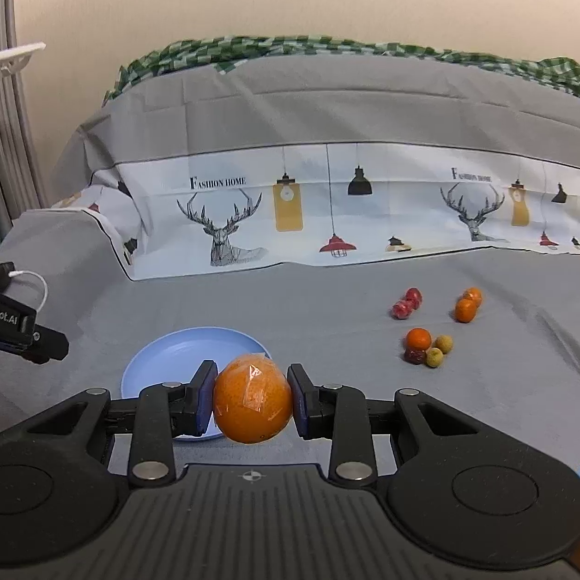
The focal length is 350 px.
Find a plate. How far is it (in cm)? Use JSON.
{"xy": [173, 354], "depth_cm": 48.3}
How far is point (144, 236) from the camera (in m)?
0.754
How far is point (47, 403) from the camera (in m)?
0.380
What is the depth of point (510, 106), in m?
0.604
